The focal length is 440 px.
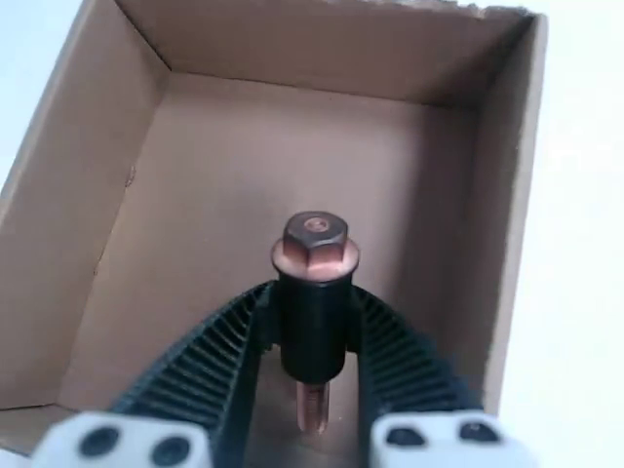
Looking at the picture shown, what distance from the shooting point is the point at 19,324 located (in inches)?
6.02

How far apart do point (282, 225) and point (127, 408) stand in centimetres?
10.2

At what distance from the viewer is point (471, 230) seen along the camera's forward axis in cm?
15.0

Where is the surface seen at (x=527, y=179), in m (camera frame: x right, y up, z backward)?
(0.054, 0.014, -0.116)

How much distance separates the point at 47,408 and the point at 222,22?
0.159 m

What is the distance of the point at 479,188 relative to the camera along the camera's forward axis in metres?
0.152

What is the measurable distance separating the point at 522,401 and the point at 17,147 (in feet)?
0.799

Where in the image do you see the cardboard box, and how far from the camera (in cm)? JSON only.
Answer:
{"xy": [118, 195], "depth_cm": 18.9}

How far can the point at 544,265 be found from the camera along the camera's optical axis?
0.159m

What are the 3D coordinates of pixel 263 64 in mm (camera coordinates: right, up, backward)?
(-24, 71, -183)

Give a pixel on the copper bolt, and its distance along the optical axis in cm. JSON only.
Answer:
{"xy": [314, 252], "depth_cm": 10.5}

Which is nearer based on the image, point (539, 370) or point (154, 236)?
point (539, 370)

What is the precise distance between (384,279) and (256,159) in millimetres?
74

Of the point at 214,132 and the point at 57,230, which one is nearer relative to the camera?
the point at 57,230

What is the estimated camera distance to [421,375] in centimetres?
9.2

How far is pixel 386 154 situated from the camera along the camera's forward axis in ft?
0.584

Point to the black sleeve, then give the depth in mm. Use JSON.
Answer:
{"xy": [312, 336], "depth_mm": 118}

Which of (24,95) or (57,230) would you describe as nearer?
(57,230)

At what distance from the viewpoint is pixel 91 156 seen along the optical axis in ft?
0.560

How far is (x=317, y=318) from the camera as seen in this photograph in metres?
0.114
